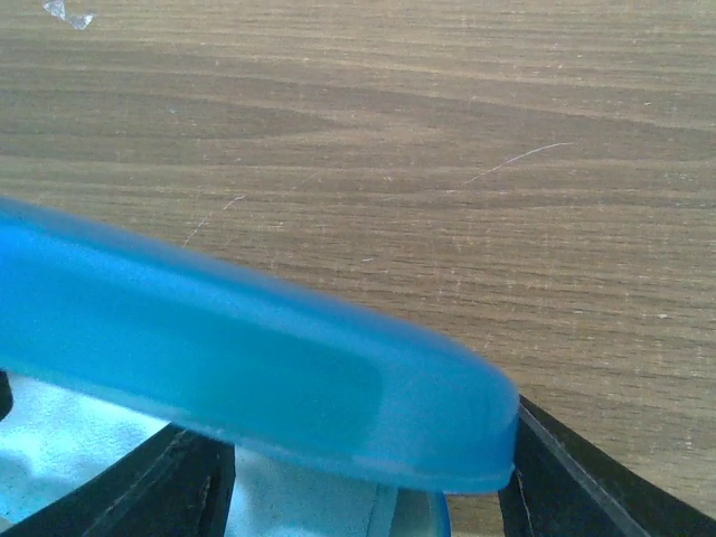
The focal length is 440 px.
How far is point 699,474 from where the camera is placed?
10.0 centimetres

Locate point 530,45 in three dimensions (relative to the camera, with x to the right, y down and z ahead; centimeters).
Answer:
(4.7, -6.1, 11.8)

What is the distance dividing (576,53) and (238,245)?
105mm

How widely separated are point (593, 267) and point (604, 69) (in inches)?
2.11

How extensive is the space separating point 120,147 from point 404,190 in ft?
0.275

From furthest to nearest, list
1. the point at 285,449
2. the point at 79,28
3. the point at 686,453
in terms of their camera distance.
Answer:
the point at 79,28 → the point at 686,453 → the point at 285,449

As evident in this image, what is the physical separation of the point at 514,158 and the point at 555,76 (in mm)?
26

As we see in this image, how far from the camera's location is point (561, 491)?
69mm

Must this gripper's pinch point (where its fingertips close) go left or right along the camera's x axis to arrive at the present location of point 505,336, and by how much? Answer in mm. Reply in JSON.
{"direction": "right", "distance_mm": 36}

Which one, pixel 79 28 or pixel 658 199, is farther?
pixel 79 28

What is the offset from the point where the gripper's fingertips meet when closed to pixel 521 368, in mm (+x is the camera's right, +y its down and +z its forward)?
(39, -9, 12)

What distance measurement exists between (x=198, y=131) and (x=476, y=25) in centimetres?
8.4

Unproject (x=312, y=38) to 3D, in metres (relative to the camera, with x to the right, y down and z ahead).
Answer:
(-0.014, -0.067, 0.125)

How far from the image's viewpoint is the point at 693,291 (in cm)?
10.6

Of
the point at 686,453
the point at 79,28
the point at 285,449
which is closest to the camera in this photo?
the point at 285,449

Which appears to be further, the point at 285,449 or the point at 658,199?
the point at 658,199

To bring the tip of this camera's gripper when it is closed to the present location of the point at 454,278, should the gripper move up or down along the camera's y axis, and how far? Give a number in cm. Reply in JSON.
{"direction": "up", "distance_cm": 3.1}

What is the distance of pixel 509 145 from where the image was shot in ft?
0.378

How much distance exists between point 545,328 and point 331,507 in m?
0.068

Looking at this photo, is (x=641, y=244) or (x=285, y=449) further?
(x=641, y=244)

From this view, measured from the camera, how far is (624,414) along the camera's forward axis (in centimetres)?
10.4

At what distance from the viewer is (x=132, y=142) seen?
0.127 meters

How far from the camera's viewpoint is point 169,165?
125 millimetres

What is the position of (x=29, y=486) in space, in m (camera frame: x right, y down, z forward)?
(-0.086, 0.056, 0.113)

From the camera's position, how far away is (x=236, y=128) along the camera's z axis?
124mm

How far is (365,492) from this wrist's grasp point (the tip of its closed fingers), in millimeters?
23

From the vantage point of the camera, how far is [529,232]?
11.2 centimetres
